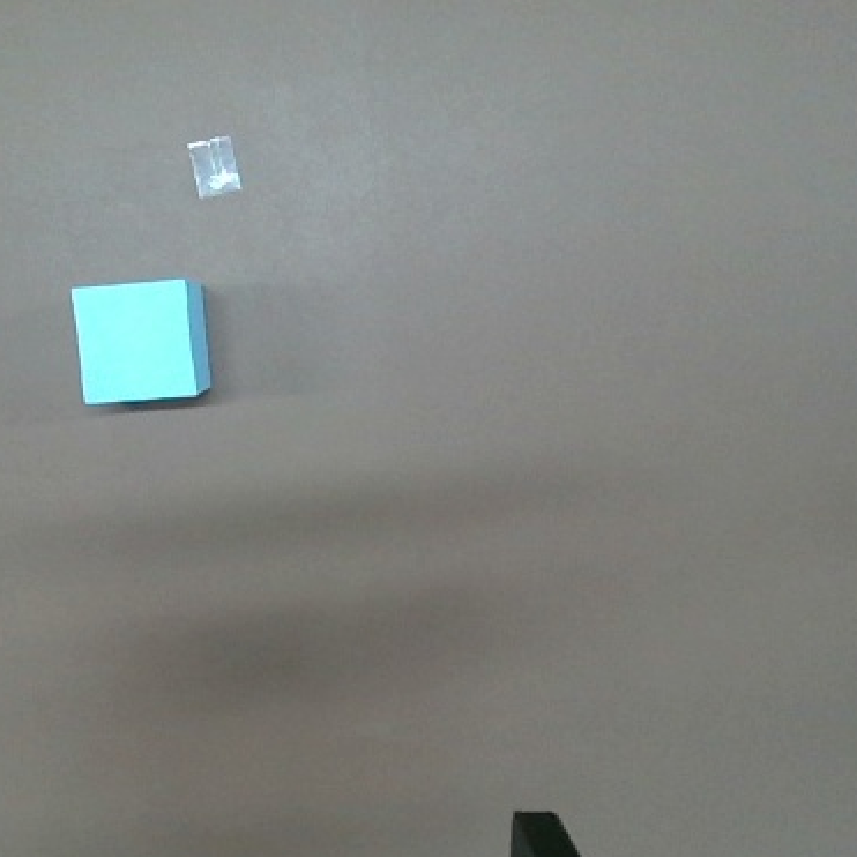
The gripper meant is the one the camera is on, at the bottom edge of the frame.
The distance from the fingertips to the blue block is thirty-four centimetres.
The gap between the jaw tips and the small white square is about forty centimetres.
